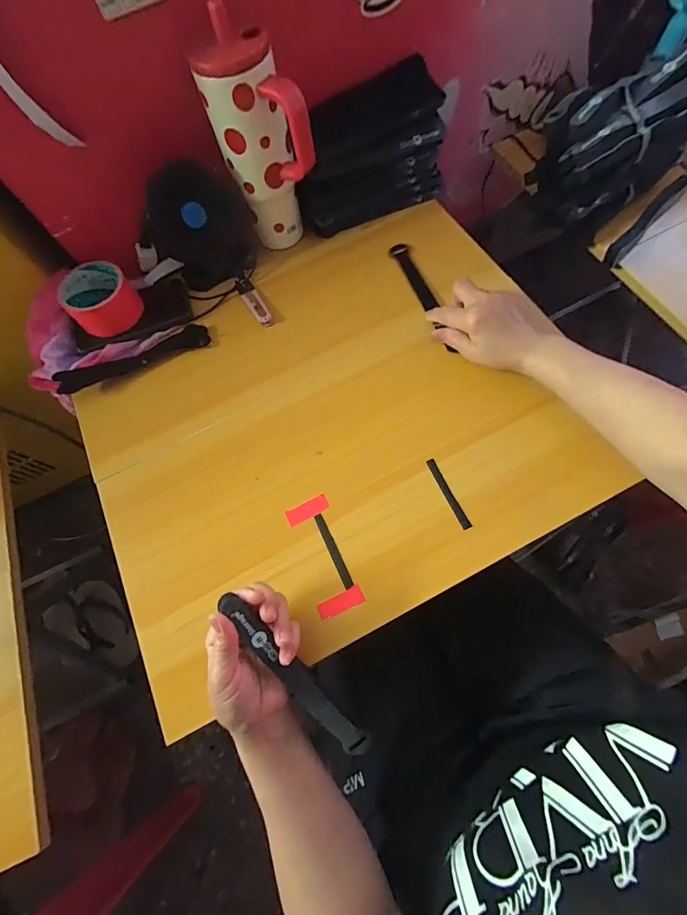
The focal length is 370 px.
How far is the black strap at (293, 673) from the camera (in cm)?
33.8
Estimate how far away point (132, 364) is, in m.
0.499
